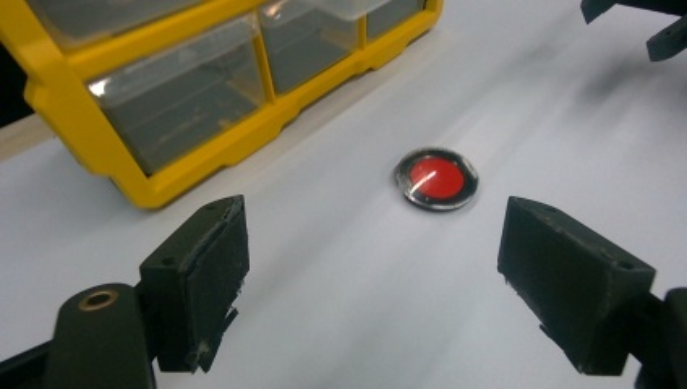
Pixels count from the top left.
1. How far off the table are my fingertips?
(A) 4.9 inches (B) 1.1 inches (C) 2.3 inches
A
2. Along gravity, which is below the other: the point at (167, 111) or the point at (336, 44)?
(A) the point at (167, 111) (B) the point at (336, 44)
B
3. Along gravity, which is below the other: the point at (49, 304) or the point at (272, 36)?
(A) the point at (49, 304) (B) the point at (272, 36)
A
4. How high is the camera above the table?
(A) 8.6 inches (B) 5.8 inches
A
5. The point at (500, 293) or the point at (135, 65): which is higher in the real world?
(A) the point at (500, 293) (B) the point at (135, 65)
B
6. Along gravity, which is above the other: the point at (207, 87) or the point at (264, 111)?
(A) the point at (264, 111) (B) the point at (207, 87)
B
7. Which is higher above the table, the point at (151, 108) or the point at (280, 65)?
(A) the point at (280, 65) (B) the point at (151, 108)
B
